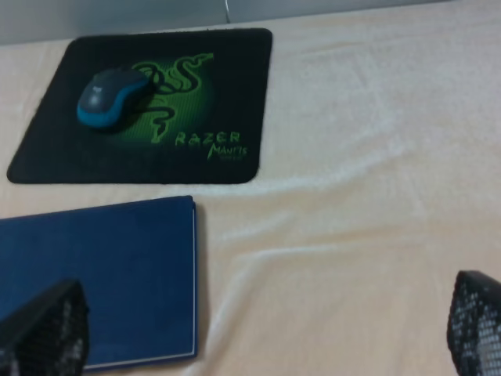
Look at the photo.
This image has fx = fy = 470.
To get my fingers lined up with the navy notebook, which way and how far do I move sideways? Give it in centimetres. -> Left: 11.1 centimetres.
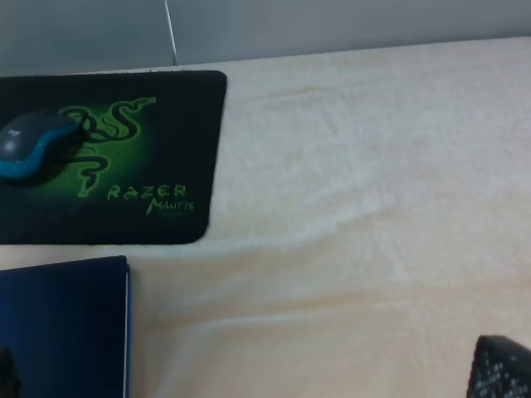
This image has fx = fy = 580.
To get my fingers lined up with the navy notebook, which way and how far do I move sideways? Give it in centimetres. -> Left: 12.0 centimetres.
